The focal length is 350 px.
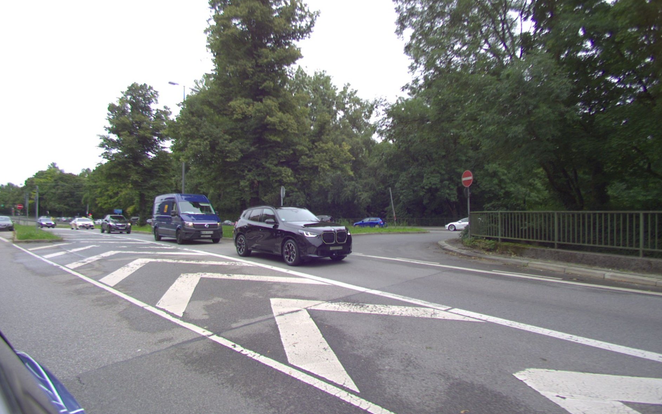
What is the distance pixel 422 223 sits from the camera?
50.5 m

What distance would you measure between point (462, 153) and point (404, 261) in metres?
34.4

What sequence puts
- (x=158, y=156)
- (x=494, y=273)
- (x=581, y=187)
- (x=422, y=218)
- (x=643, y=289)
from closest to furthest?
(x=643, y=289), (x=494, y=273), (x=581, y=187), (x=158, y=156), (x=422, y=218)

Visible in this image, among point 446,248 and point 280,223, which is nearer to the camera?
point 280,223

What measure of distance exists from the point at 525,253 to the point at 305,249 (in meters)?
6.25

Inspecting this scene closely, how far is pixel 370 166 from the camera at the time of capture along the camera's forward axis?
174ft

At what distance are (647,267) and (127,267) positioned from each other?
41.7 feet

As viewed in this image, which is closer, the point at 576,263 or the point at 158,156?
the point at 576,263

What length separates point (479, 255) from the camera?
11215mm

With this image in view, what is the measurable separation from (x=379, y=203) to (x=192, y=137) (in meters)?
57.0

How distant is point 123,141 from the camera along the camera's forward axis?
1430 inches

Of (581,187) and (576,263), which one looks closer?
(576,263)

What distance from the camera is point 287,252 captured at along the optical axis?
31.2 ft

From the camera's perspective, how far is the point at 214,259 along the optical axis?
11.4 m

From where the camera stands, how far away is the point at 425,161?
47291 millimetres

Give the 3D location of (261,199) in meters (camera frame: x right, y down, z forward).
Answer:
(-4.55, -0.45, 22.97)

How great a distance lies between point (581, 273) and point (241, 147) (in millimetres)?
18551

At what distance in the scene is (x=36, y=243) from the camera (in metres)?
18.0

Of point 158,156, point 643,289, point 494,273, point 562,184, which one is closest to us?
point 643,289

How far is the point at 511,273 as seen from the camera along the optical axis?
836 centimetres

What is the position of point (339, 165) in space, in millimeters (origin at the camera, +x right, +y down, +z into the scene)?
(610, -2719, 23764)

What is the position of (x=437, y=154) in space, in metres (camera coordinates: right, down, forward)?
(13.77, -6.59, 45.41)

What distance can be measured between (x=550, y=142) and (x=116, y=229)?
32.7 metres
